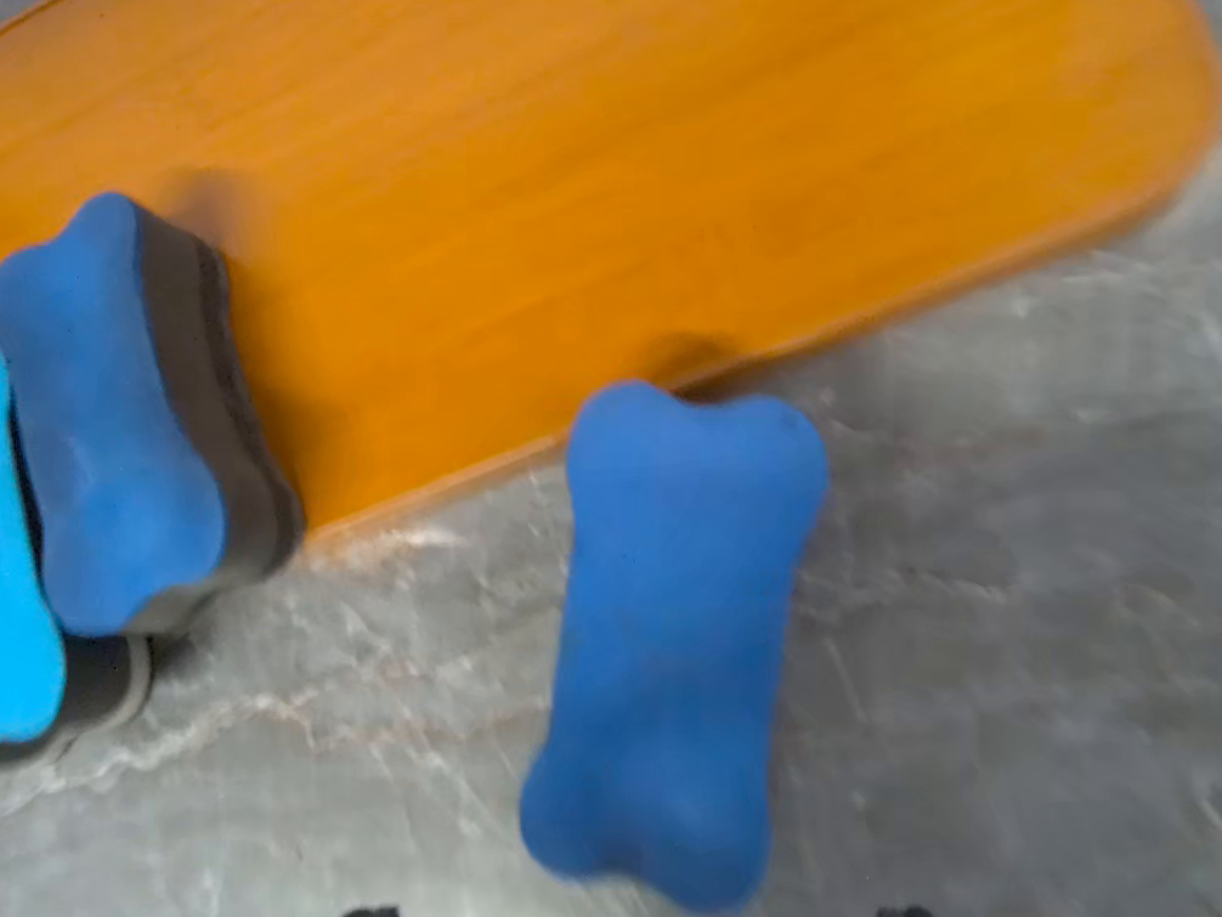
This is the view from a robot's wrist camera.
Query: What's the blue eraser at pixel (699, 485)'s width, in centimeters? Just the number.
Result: 3
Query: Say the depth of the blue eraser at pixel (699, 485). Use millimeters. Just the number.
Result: 116
